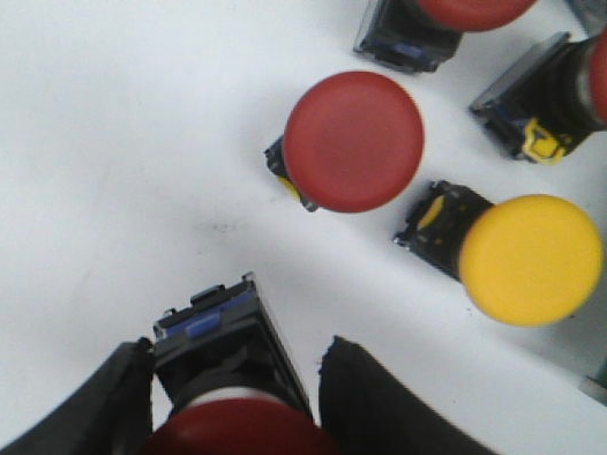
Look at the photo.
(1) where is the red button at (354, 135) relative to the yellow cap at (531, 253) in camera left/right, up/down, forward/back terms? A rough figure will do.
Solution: 5 centimeters to the left, 3 centimeters up, 0 centimeters back
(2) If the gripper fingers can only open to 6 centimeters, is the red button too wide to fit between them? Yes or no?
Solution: no
